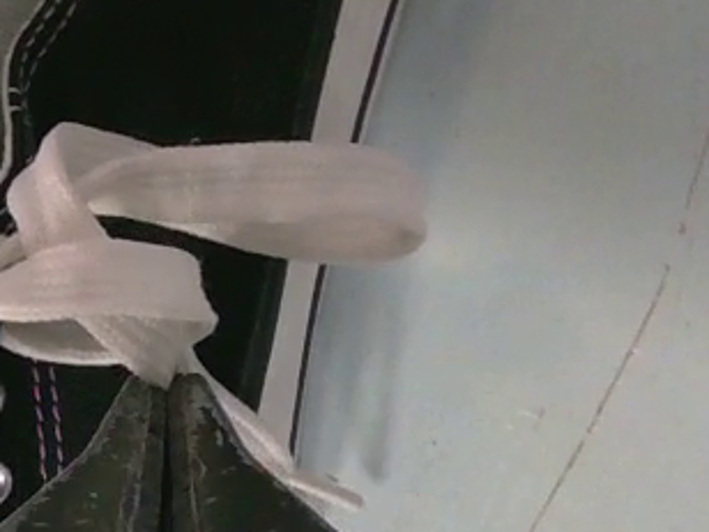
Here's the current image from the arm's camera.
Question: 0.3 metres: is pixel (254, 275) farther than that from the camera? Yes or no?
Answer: No.

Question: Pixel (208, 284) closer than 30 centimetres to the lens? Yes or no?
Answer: Yes.

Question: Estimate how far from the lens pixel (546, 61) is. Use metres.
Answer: About 0.163 metres.

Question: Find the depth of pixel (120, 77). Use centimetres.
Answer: About 13.9 centimetres.

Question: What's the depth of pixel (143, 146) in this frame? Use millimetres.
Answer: About 130 millimetres.

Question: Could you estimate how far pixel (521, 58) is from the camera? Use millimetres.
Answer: About 164 millimetres.

